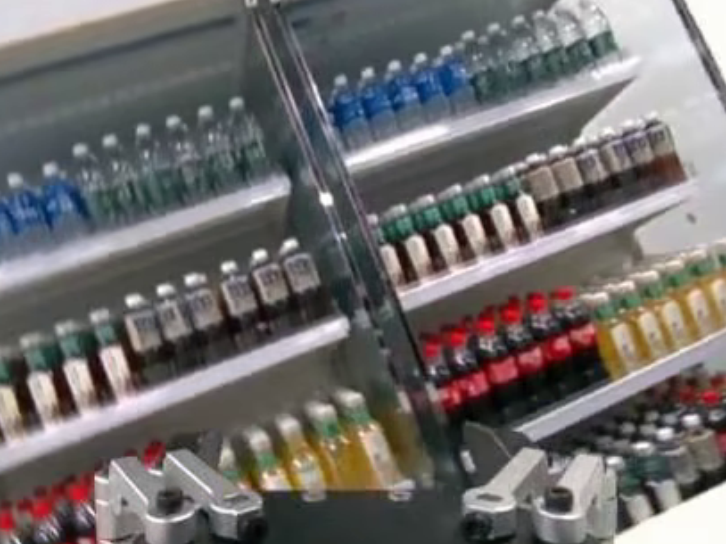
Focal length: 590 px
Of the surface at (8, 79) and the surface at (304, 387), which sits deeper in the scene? the surface at (304, 387)
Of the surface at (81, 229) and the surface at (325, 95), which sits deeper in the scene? the surface at (325, 95)
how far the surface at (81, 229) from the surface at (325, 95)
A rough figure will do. 2 ft
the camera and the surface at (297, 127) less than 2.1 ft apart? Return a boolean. false
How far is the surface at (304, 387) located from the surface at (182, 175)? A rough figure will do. 2 ft
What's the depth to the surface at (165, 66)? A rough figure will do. 4 ft
